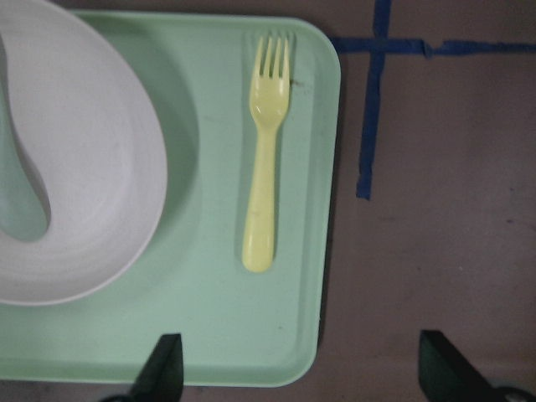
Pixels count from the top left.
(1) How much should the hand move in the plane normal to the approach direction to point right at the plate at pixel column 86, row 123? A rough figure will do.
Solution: 5 inches to the left and 4 inches up
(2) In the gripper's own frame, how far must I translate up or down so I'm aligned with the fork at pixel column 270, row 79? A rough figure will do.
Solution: 5 inches up
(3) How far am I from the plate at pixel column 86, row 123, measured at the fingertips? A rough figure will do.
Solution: 8 inches
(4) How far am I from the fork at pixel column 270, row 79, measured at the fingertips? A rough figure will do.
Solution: 6 inches
